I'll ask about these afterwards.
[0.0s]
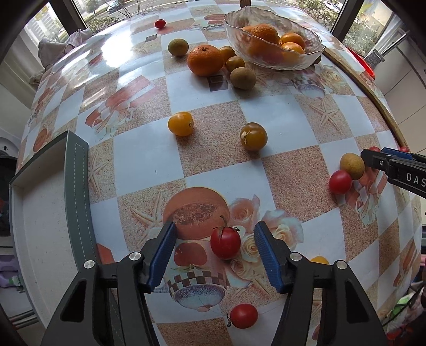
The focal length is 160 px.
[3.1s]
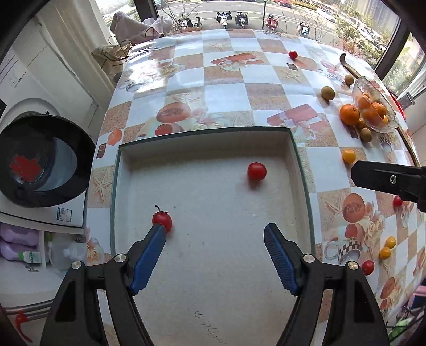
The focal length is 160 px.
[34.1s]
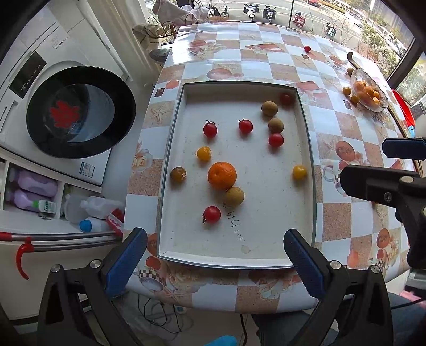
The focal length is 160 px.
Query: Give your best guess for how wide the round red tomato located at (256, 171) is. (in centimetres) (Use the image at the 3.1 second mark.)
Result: 2.1 cm
